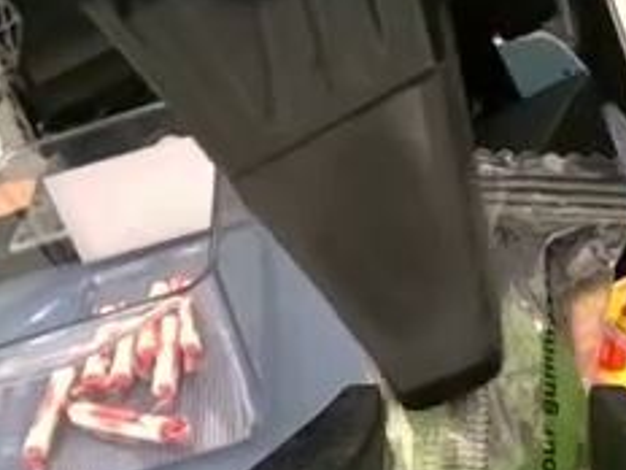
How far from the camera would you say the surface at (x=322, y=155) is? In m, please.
about 0.106m
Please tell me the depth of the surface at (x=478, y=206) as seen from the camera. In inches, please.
about 3.9in
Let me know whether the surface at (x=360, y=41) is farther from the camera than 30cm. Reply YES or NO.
NO
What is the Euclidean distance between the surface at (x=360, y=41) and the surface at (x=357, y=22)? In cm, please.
about 0.3cm
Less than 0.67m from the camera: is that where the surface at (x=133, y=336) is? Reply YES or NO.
YES
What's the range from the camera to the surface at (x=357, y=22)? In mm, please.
about 111mm
